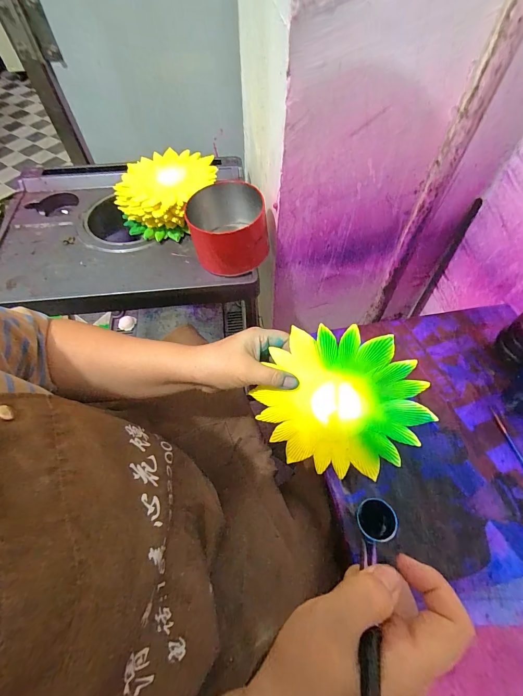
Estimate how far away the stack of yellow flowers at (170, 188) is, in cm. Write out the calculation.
Edges: (115, 184), (213, 183)
Physical size ~ 19.4 cm
Apparent size = sqrt((213 - 115)**2 + (184 - 183)**2) = 98 px
Focal length ~ 310 px
Distance = focal length * physical size / apparent size = 310 * 19.4 / 98 = 61.4 cm
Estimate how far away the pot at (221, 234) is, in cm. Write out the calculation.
Edges: (227, 180), (227, 277)
Physical size ~ 16.8 cm
Apparent size = 277 - 180 = 97 px
Distance = focal length * physical size / apparent size = 310 * 16.8 / 97 = 53.7 cm
